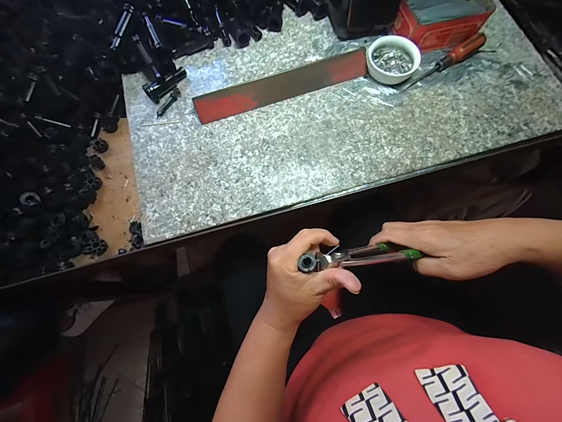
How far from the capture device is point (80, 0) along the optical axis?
349mm

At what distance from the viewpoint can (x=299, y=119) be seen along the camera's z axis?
0.357m

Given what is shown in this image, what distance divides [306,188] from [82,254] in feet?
1.021

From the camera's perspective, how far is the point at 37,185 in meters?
0.324

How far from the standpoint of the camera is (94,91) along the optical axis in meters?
0.360

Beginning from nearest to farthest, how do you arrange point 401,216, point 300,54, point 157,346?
point 300,54 < point 401,216 < point 157,346

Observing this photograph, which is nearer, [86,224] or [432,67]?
[86,224]

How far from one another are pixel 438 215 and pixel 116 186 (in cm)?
93.5

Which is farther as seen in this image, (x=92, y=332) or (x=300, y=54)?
(x=92, y=332)

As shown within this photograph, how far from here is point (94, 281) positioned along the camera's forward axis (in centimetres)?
83.5

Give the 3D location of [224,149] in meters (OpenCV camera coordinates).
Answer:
(-0.078, -0.085, 0.343)

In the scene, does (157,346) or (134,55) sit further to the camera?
(157,346)

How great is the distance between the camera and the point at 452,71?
0.381m

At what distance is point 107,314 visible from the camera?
92.1 cm

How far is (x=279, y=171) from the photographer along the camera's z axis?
1.094ft

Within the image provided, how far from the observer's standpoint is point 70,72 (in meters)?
0.342

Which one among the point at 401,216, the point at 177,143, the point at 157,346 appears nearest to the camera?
the point at 177,143

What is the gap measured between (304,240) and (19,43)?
45.6cm

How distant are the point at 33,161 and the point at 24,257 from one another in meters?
0.124

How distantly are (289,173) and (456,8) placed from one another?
36.8 cm

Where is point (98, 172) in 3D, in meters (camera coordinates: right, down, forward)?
(-0.267, -0.057, 0.360)

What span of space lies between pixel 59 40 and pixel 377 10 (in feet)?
1.485

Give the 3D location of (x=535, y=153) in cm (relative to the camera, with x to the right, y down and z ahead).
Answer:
(81.1, -18.3, 78.4)
